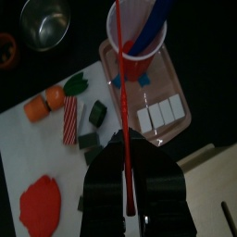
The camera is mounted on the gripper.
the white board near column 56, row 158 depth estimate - 306 mm.
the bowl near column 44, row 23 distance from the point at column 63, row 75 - 111 mm.
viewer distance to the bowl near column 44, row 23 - 351 mm.
